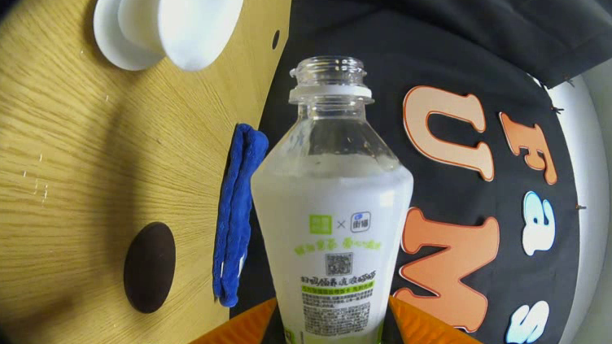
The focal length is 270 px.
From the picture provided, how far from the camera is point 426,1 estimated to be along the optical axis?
1.977 ft

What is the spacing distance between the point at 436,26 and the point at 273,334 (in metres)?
1.059

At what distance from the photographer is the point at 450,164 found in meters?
0.603

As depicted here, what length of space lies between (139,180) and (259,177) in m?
0.137

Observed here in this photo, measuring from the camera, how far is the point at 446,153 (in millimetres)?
611

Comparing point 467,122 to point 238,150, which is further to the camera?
point 467,122

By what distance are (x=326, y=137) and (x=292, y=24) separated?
29.97 inches

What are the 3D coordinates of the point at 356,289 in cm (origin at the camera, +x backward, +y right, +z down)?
(-8.1, 1.7, 4.6)

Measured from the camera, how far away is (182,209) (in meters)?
0.261

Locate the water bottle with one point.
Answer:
(331, 225)

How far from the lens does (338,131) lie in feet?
0.280

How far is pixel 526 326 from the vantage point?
478 millimetres

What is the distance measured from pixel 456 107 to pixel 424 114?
13.6 centimetres

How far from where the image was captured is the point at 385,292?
0.091 meters

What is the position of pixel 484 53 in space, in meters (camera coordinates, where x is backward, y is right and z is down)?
(-0.764, 0.696, -0.558)

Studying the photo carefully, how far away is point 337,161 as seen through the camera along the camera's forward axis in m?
0.078

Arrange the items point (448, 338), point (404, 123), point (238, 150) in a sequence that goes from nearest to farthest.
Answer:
point (448, 338) → point (238, 150) → point (404, 123)

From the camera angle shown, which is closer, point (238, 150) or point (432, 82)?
point (238, 150)
